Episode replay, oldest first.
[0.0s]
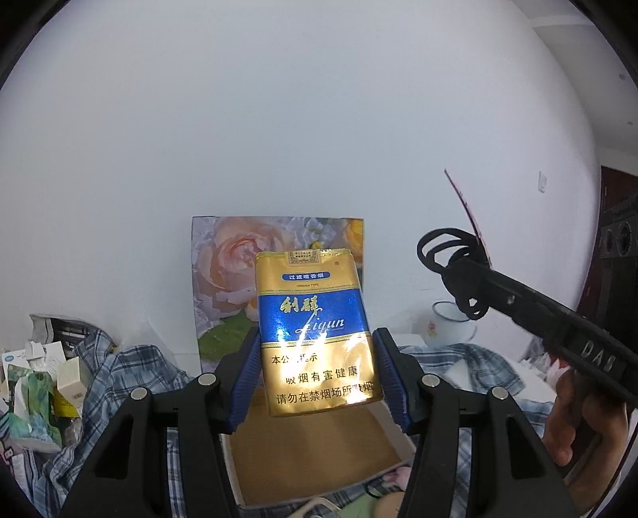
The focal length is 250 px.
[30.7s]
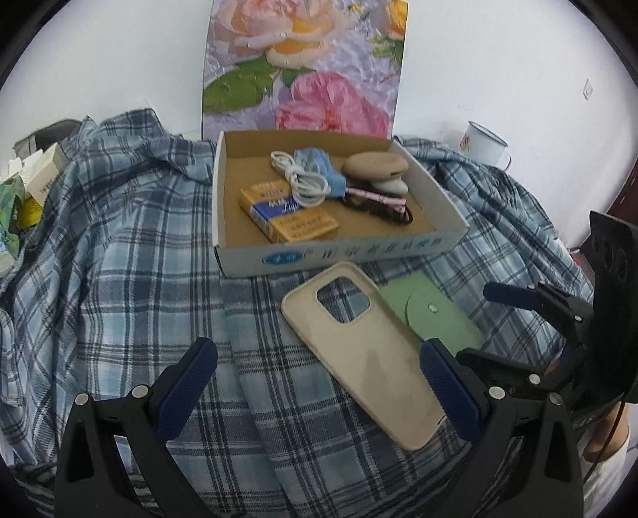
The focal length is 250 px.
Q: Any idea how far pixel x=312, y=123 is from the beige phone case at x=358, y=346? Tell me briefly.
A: About 31.0 centimeters apart.
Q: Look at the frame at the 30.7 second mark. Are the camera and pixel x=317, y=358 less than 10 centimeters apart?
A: No.
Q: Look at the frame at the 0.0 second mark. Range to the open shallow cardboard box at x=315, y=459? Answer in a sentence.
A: It's roughly 26.9 centimeters from the lens.
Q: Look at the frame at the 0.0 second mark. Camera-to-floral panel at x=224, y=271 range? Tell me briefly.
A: About 37.6 centimeters.
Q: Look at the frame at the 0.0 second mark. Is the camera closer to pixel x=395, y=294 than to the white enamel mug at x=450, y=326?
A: No.
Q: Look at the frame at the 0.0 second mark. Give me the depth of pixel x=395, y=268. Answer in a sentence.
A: It's roughly 55.5 centimeters from the lens.
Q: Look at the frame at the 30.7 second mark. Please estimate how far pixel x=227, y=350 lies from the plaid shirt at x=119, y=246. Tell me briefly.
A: Somewhere around 13.7 centimeters.
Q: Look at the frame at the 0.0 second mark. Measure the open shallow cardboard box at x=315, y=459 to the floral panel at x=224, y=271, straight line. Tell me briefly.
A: Approximately 32.1 centimeters.
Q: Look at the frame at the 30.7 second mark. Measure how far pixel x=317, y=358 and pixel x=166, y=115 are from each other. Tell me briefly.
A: approx 46.0 centimeters
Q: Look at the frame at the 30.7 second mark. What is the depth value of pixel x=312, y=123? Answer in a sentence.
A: It's 31.5 centimeters away.
